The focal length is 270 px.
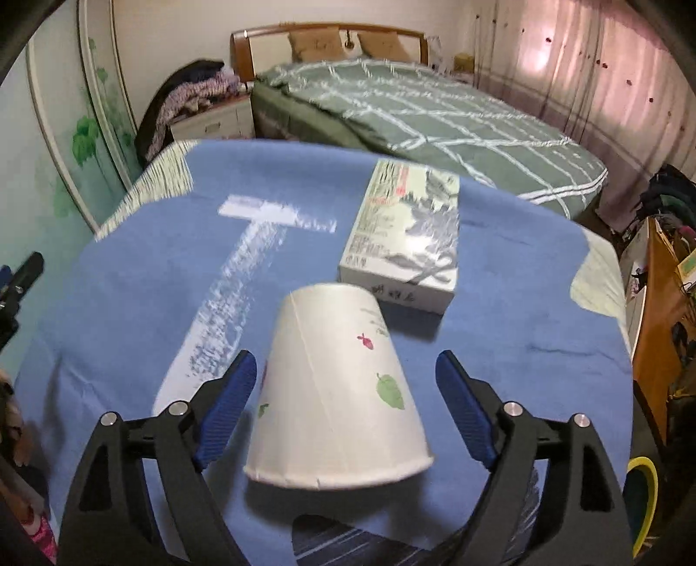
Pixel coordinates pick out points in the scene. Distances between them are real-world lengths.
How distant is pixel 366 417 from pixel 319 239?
0.157m

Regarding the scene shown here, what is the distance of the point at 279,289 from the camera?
18.5cm

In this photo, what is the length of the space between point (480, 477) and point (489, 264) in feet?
0.518

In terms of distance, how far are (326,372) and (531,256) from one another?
21.0 cm

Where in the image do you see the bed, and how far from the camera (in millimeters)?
(435, 117), 950 millimeters

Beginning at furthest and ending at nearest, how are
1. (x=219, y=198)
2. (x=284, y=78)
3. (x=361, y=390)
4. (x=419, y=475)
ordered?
(x=284, y=78), (x=219, y=198), (x=419, y=475), (x=361, y=390)

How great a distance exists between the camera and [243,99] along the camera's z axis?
54.98 inches

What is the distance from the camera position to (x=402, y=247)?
0.542 feet

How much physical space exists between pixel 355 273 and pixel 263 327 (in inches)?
2.71

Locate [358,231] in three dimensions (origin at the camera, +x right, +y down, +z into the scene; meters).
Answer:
(0.009, -0.036, 0.173)

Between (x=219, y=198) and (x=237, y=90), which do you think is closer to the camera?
(x=219, y=198)

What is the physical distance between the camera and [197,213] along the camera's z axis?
0.775ft

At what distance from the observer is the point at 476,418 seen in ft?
0.235

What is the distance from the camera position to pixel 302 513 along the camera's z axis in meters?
0.102

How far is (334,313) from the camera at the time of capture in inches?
4.53

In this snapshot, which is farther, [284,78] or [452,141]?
[284,78]

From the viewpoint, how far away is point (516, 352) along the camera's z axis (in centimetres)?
15.4

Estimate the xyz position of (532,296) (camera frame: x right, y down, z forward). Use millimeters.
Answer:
(152, 9, 177)
